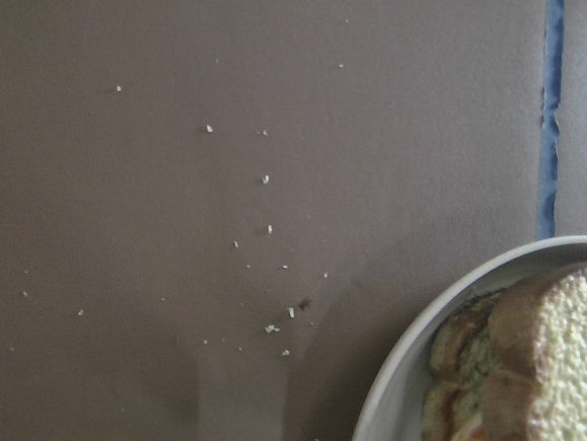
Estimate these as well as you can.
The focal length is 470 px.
**Pixel (125, 256) — depth?
a. 166 millimeters b. 258 millimeters**
a.

**Which sits in front relative to the camera, pixel (68, 440) or pixel (510, 244)?
a. pixel (510, 244) b. pixel (68, 440)**
b.

**Check which of pixel (258, 355) and pixel (565, 161) is farther from the camera.
a. pixel (565, 161) b. pixel (258, 355)**
a.

**What is the depth value of pixel (344, 14)?
a. 189 millimeters b. 135 millimeters**
a.

**please estimate depth for pixel (345, 30)
a. 113 millimeters b. 319 millimeters c. 536 millimeters d. 189 millimeters**
d.

